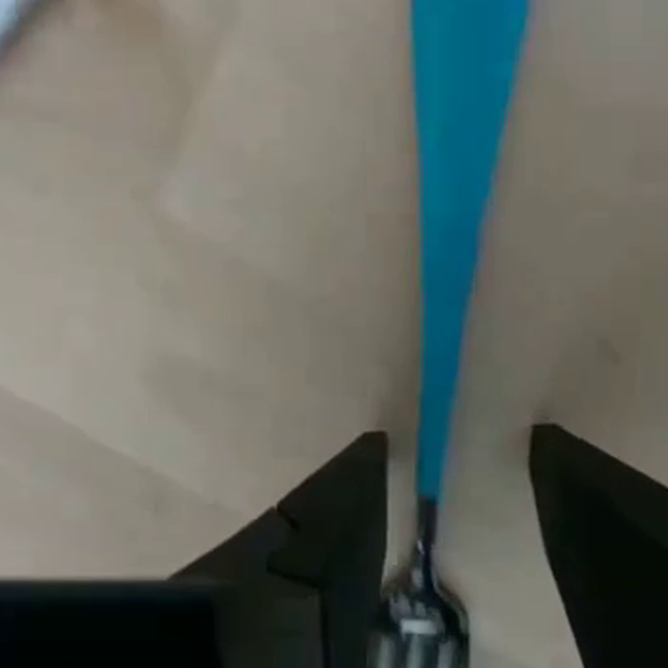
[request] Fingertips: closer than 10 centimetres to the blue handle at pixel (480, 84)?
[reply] Yes
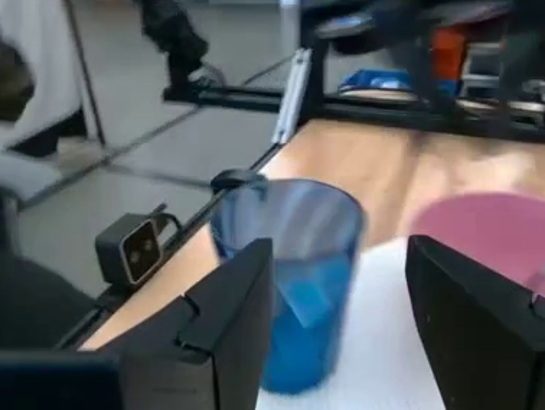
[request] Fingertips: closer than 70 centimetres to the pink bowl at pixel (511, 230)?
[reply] Yes
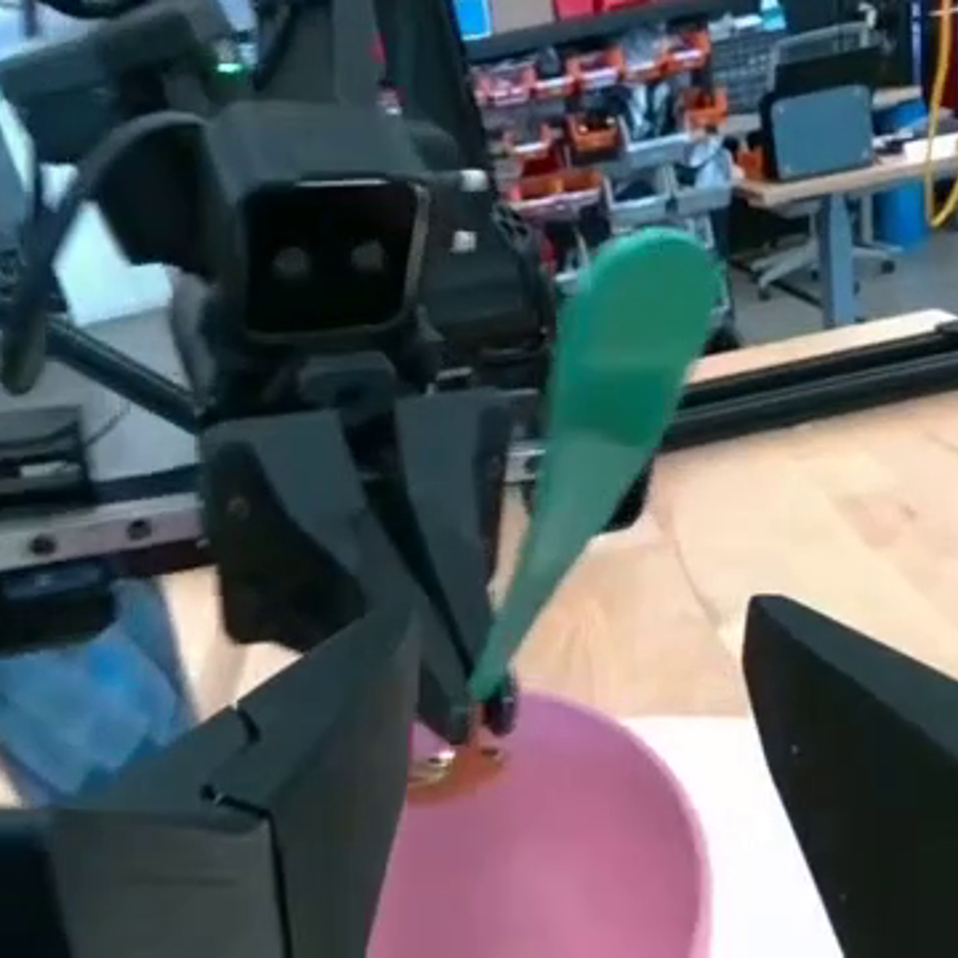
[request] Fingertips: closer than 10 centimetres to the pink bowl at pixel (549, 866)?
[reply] No
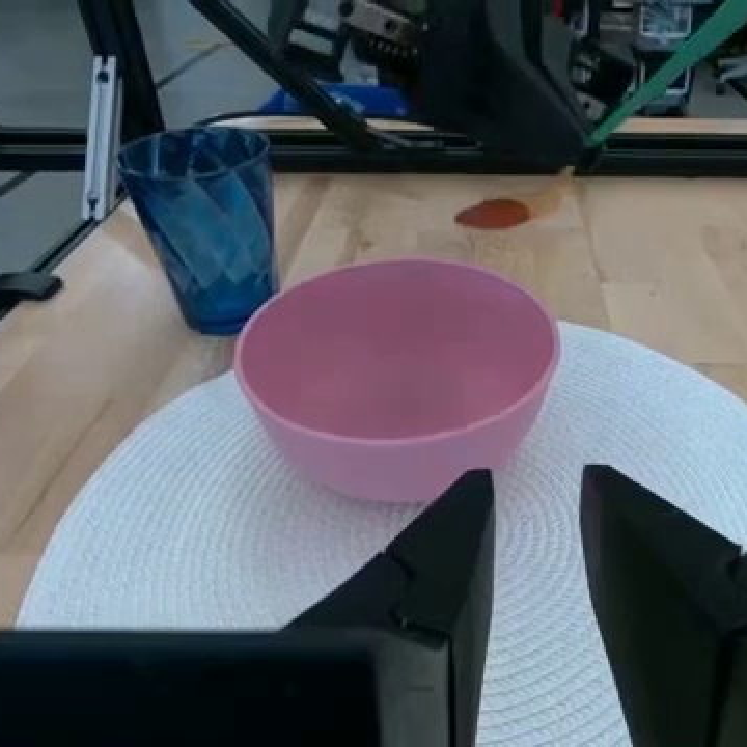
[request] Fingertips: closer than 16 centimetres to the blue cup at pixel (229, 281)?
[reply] No
